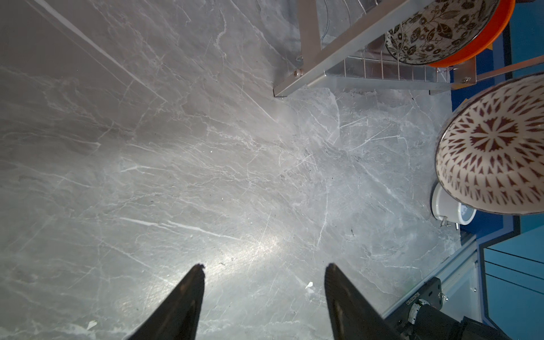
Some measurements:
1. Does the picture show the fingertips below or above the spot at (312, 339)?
above
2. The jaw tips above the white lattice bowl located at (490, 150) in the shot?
no
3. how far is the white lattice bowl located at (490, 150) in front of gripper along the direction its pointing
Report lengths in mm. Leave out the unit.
116
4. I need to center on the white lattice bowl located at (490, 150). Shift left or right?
right
